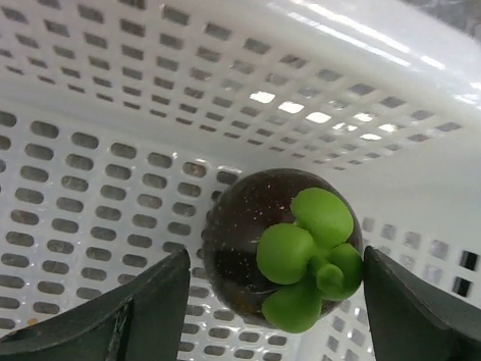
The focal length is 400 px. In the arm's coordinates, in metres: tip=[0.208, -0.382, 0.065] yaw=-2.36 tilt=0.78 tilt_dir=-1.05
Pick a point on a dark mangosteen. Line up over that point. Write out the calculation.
Dark mangosteen: at (242, 223)
Going straight down, the gripper lands at: (275, 259)
Offset right in the image: about -0.013 m
Offset up in the image: about 0.014 m
Image right, in the arm's axes = (cos(yaw), sin(yaw)) = (cos(-2.36), sin(-2.36)) = (-0.710, -0.704)
Image up, in the arm's axes = (-sin(yaw), cos(yaw)) = (0.704, -0.710)
Move = offset right * image right + offset up * image up = -0.013 * (-0.710, -0.704) + 0.014 * (0.704, -0.710) = (0.019, -0.001) m
Target = tip + move = (0.208, -0.382) + (0.019, -0.001) = (0.227, -0.383) m
Length of the move = sqrt(0.019^2 + (-0.001)^2) = 0.019 m
Lined up before moving (within 0.02 m)? 0.019 < 0.02, so yes
